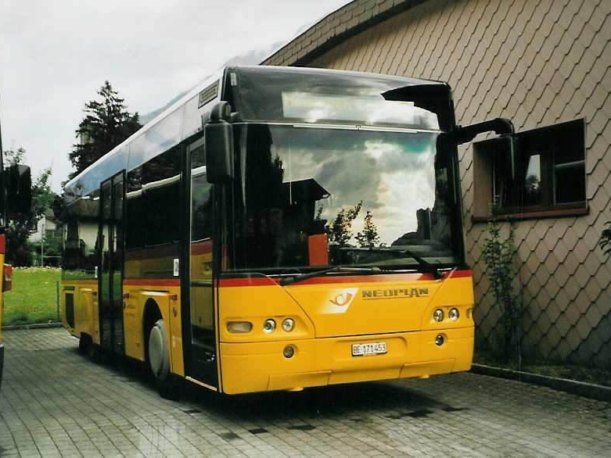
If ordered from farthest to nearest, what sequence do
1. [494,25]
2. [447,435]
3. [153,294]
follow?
[494,25], [153,294], [447,435]

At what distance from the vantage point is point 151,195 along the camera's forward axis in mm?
9203

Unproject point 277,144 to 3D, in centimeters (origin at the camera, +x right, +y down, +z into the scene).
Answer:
(-24, -73, 701)

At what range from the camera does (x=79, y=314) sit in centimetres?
1287

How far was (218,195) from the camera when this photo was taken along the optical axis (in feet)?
23.1

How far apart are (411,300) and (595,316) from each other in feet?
10.1

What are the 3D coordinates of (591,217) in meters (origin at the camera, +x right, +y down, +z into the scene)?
(3.28, -0.13, 9.31)

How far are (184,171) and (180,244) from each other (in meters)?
0.74

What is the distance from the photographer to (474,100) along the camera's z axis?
448 inches

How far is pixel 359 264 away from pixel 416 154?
122 cm

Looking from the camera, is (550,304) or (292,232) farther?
(550,304)

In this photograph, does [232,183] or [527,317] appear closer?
[232,183]

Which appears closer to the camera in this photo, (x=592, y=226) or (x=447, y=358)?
(x=447, y=358)

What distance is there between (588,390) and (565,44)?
4161 millimetres

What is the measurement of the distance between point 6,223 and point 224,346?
210cm

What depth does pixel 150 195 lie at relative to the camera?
9.23 m

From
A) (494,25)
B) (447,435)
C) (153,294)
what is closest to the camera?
(447,435)

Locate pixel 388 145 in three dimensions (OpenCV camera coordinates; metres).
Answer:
(0.76, -0.76, 7.40)

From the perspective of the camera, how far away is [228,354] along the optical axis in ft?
22.3

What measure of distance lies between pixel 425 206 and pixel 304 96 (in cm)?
149

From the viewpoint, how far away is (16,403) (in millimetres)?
8709

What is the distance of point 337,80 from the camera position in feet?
24.5

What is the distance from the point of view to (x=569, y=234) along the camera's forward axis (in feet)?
31.6
